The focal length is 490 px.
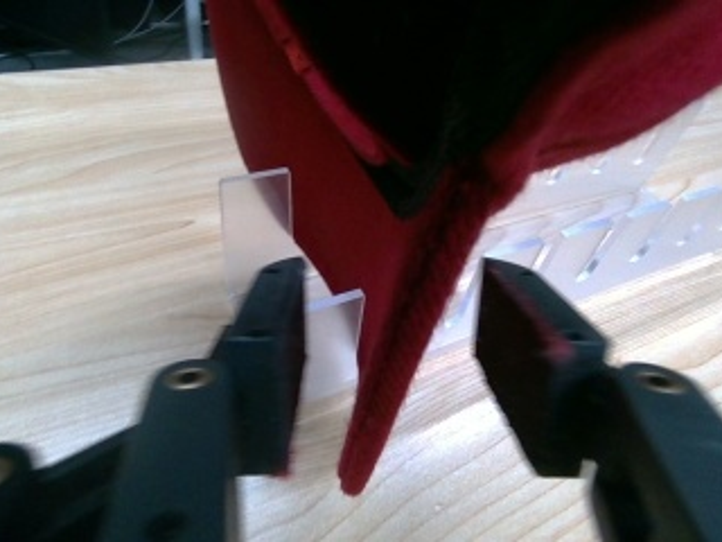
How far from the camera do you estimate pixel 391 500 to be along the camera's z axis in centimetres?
17.6

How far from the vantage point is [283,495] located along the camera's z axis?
0.170 meters

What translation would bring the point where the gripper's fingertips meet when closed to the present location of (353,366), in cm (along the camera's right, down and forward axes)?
(-0.9, 3.2, 8.2)

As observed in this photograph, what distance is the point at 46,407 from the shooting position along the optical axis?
0.176m

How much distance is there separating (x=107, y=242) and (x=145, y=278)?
3.1 cm

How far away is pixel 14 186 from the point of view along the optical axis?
0.815 feet

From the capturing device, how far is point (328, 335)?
0.554 ft

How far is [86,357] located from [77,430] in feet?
0.101

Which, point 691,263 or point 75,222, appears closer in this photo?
point 75,222

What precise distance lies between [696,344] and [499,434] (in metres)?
0.129

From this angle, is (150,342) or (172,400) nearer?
(172,400)

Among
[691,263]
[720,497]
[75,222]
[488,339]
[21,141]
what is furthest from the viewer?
[691,263]

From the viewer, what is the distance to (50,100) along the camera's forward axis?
0.993 feet

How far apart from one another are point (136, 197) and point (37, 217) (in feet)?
0.156

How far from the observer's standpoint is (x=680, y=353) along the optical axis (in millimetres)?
246

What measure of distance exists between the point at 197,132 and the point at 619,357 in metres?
0.273

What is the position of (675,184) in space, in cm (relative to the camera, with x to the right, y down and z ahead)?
(22.9, -6.3, 35.8)

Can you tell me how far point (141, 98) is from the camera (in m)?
0.321

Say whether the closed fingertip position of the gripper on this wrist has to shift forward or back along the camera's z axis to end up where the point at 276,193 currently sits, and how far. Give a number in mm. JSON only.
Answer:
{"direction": "forward", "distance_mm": 57}

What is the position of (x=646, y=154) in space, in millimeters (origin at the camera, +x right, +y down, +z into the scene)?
(179, -73, 310)

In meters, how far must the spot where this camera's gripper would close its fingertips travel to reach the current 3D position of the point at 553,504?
0.128

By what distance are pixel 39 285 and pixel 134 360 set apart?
0.061 metres

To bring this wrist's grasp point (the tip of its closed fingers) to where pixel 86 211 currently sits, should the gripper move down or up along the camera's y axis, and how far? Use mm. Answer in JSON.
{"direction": "up", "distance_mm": 37}

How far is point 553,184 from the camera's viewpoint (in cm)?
28.7

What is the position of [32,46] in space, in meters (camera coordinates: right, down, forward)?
(-1.002, -0.686, 1.448)

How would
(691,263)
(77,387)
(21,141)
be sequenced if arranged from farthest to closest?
1. (691,263)
2. (21,141)
3. (77,387)
